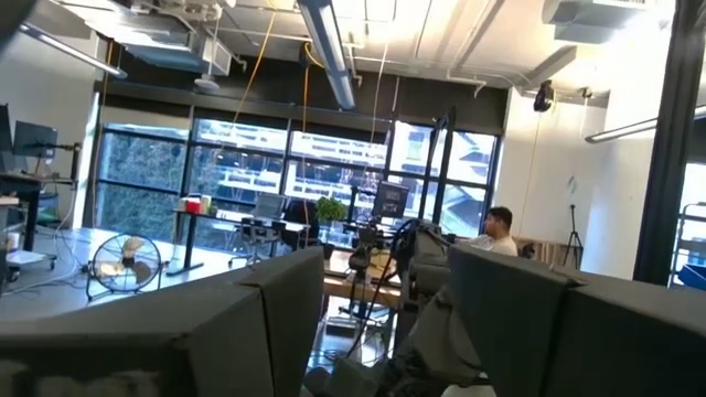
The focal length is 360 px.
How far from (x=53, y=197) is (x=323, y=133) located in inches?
134.90

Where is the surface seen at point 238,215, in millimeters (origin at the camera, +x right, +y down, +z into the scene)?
(-1543, 182, 4733)

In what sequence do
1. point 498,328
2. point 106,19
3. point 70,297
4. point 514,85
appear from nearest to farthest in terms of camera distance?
1. point 498,328
2. point 70,297
3. point 106,19
4. point 514,85

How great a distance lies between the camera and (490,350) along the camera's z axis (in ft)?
0.25

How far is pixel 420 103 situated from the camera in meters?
5.22

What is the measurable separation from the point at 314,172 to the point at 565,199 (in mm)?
3449

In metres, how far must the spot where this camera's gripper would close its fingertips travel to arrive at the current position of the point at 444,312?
0.23

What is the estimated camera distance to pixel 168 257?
4.45 meters

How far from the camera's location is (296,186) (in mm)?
5148

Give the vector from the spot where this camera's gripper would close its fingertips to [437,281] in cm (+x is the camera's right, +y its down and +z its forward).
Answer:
(7.2, 6.1, 24.9)

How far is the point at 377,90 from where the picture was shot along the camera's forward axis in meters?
5.21

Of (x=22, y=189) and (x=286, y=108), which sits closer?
(x=22, y=189)

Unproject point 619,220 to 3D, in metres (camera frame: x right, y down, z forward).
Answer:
(2.945, 0.203, 3.944)

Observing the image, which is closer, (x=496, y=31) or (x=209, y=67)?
(x=496, y=31)

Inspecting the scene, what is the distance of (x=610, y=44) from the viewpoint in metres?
2.84

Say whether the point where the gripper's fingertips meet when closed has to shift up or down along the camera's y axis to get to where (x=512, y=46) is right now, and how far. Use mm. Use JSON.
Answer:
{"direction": "up", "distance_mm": 1814}

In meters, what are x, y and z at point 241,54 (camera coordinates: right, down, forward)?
(-1.677, -2.162, 5.219)

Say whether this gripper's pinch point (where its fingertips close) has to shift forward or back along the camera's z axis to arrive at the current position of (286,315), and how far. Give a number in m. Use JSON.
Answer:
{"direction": "back", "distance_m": 0.047}

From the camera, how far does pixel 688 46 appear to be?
55.0 centimetres

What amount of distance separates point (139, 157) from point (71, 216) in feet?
3.86

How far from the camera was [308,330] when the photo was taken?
0.08 metres

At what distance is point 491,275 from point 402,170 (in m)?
5.12

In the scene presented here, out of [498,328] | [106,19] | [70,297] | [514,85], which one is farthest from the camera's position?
[514,85]

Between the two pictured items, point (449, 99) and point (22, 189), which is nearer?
point (22, 189)

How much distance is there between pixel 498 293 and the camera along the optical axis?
77 mm

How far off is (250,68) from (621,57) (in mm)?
4671

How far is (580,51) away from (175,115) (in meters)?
5.28
